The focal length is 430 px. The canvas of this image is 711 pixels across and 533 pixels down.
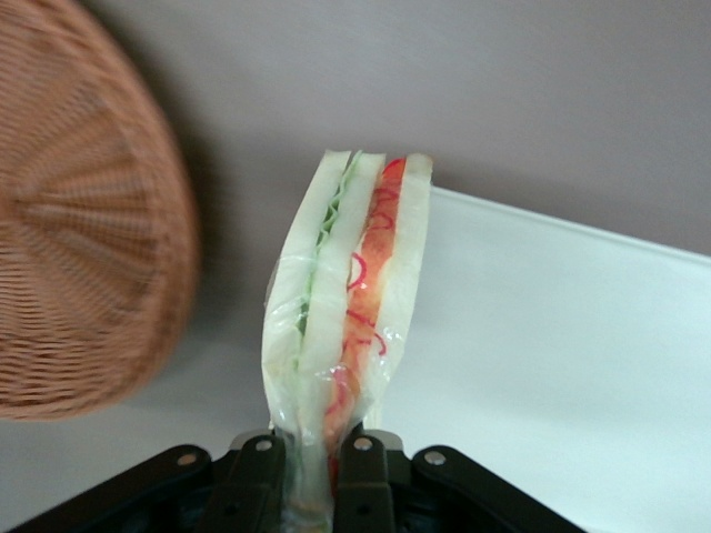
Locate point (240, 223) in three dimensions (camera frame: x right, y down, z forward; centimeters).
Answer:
(-7.8, -3.2, 28.6)

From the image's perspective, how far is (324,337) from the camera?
13.7cm

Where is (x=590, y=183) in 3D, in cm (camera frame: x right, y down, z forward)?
(14.1, -5.4, 26.1)

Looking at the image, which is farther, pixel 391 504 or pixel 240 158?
pixel 240 158

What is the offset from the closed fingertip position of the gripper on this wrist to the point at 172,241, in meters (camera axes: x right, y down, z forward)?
(-0.089, -0.069, 0.071)

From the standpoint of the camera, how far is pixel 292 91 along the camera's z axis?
254 mm

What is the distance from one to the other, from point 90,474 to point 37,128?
0.301m

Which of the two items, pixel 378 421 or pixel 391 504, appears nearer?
pixel 391 504

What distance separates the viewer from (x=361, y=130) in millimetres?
260

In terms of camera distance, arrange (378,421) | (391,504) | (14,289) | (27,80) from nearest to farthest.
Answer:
(391,504) < (378,421) < (27,80) < (14,289)

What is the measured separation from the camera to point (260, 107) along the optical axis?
0.848 feet

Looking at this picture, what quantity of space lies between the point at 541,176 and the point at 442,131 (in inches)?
2.62

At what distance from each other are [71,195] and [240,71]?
0.450 ft

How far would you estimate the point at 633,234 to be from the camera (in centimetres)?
27.0

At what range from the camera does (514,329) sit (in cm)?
30.0

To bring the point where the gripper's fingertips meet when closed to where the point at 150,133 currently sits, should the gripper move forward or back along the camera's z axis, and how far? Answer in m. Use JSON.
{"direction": "forward", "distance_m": 0.047}

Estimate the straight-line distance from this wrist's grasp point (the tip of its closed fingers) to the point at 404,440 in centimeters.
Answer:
20.4

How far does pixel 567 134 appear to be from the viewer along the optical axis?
25.2 cm

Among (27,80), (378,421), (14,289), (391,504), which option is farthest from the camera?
(14,289)

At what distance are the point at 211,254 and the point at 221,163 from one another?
0.063m

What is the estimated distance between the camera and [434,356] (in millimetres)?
313

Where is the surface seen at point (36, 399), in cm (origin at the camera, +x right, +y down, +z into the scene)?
(-22.5, 8.9, 29.9)

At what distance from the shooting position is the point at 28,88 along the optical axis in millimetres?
254

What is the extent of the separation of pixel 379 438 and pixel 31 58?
28.5 centimetres

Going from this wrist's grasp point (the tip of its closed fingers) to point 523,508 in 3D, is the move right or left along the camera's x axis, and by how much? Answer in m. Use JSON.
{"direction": "right", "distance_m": 0.047}

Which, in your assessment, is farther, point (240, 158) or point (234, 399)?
point (234, 399)

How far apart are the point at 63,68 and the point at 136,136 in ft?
0.241
